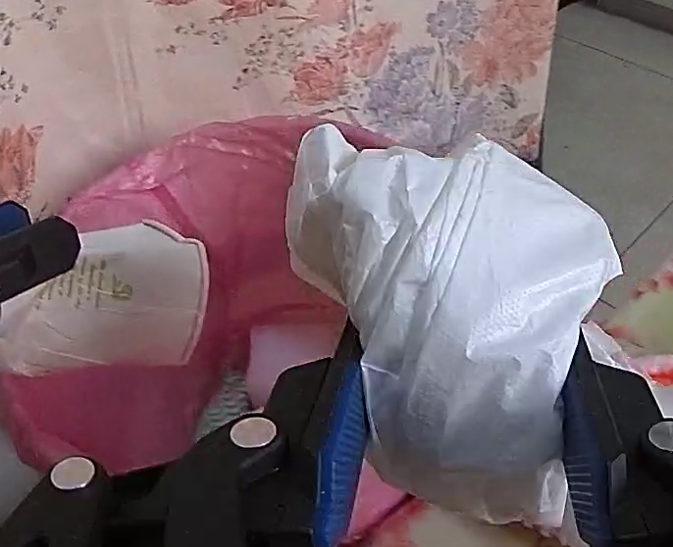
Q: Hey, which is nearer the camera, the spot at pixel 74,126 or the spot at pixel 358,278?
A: the spot at pixel 358,278
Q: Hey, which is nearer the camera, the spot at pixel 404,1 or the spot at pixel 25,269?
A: the spot at pixel 25,269
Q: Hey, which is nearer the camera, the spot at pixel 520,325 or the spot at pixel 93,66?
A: the spot at pixel 520,325
